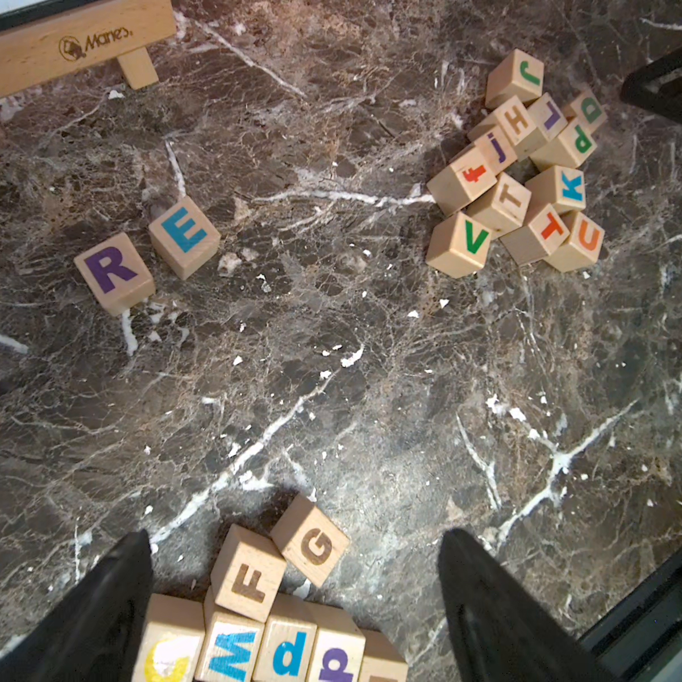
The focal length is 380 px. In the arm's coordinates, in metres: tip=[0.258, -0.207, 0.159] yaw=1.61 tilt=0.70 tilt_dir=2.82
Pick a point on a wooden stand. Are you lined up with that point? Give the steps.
Wooden stand: pixel (55, 38)
Where the gripper would land if it went straight down: (223, 462)
Offset right in the image ~ -0.092 m
Offset up in the image ~ 0.192 m
Image right, in the arm's axes = (cos(yaw), sin(yaw)) = (cos(1.61), sin(1.61)) = (-0.039, 0.999)
Image up, in the arm's axes = (-sin(yaw), cos(yaw)) = (-0.999, -0.039)
Move = offset right * image right + offset up * image up = -0.092 * (-0.039, 0.999) + 0.192 * (-0.999, -0.039) = (-0.188, -0.099) m
Target = tip + move = (0.258, -0.207) + (-0.188, -0.099) = (0.070, -0.306) m
Distance to move = sqrt((-0.188)**2 + (-0.099)**2) = 0.212 m
Lined up (within 0.02 m)? 0.212 >= 0.02, so no
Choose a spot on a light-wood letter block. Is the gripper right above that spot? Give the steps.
Light-wood letter block: pixel (112, 266)
Where the gripper would land if it went straight down: (223, 462)
Offset right in the image ~ -0.064 m
Offset up in the image ~ 0.100 m
Image right, in the arm's axes = (cos(yaw), sin(yaw)) = (cos(1.61), sin(1.61)) = (-0.039, 0.999)
Image up, in the arm's axes = (-sin(yaw), cos(yaw)) = (-0.999, -0.039)
Move = offset right * image right + offset up * image up = -0.064 * (-0.039, 0.999) + 0.100 * (-0.999, -0.039) = (-0.097, -0.068) m
Target = tip + move = (0.258, -0.207) + (-0.097, -0.068) = (0.161, -0.275) m
Distance to move = sqrt((-0.097)**2 + (-0.068)**2) = 0.118 m
Lined up (within 0.02 m)? 0.118 >= 0.02, so no
